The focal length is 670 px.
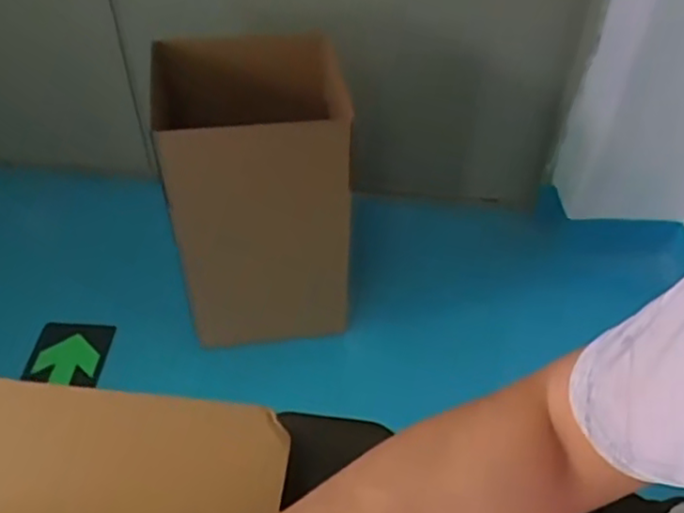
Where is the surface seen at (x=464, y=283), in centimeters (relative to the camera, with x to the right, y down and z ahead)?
(29.3, 6.4, 161.2)

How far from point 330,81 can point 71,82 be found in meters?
0.772

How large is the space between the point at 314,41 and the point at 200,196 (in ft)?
1.045

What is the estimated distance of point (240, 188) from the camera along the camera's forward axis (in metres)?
1.116

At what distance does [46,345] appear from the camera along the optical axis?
4.737 feet

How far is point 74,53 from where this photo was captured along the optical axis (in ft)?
5.089

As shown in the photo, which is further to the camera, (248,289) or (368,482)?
(248,289)

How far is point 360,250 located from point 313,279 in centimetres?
14.3

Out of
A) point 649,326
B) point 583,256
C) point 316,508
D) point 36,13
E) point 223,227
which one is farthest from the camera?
point 583,256

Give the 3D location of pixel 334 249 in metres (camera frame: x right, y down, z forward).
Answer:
(-0.013, -0.013, 1.269)

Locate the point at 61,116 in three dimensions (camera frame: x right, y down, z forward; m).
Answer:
(-0.749, -0.372, 1.807)

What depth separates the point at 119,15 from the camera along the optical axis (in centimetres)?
140.6

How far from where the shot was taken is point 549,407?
1.317ft

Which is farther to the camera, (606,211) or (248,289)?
(606,211)

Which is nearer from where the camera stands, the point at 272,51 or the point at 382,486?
the point at 382,486

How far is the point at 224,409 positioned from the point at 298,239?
74.8cm

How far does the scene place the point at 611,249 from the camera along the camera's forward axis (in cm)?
162.5

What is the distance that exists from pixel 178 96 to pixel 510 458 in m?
1.142

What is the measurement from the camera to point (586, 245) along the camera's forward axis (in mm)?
1617

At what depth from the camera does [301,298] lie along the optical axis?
1.348 metres

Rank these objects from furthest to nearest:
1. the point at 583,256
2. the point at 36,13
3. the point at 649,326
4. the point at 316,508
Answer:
the point at 583,256 → the point at 36,13 → the point at 316,508 → the point at 649,326

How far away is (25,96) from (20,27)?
0.917ft

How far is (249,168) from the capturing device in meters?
1.085
